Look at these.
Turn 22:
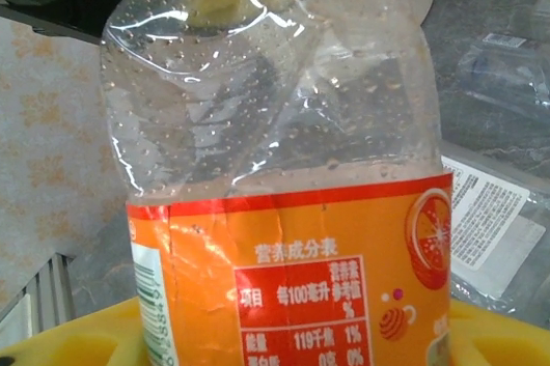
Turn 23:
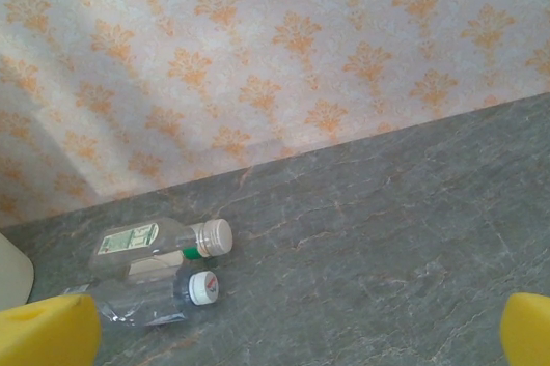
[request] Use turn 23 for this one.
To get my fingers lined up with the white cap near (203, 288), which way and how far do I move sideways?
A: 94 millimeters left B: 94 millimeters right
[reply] A
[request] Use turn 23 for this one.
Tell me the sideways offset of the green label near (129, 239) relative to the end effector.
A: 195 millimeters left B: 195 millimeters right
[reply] A
